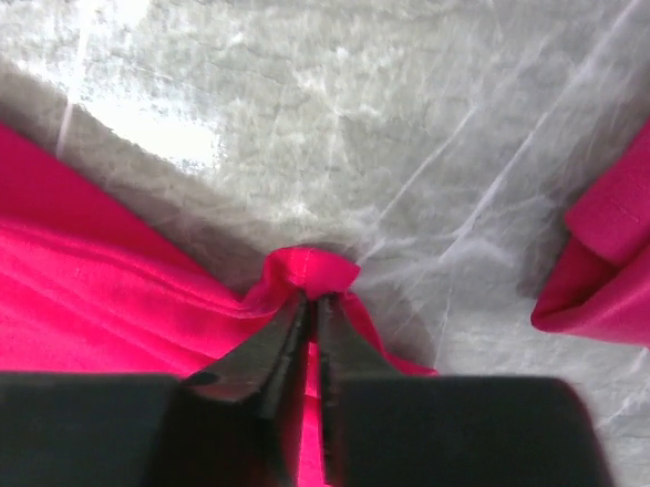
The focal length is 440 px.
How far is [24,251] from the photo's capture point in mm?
143

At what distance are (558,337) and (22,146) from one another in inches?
7.29

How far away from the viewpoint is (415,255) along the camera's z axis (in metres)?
0.140

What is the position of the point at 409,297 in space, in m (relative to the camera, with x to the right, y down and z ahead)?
(0.029, 0.018, 0.149)

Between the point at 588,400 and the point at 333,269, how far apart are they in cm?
12.0

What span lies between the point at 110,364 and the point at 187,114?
0.115 metres

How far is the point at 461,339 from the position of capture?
0.520 feet

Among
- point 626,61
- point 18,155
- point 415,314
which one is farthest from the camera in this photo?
point 415,314

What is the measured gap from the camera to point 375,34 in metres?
0.106

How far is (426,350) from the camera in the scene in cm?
16.2

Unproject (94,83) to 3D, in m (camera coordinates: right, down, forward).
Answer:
(-0.062, -0.043, 0.117)

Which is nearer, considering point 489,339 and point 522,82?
point 522,82

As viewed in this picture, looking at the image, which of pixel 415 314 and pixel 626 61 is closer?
pixel 626 61

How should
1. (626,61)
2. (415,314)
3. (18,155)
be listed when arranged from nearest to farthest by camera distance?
(626,61) → (18,155) → (415,314)

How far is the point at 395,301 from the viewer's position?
0.495 feet

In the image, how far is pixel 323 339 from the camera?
0.100 meters

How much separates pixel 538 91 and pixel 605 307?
61 mm

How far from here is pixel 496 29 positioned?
10.4cm

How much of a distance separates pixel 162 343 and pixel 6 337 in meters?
0.069

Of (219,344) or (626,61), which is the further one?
(219,344)

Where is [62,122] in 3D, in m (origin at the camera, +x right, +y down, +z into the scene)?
(-0.075, -0.035, 0.124)

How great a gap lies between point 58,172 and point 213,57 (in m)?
0.061

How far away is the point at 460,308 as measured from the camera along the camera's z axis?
151 millimetres
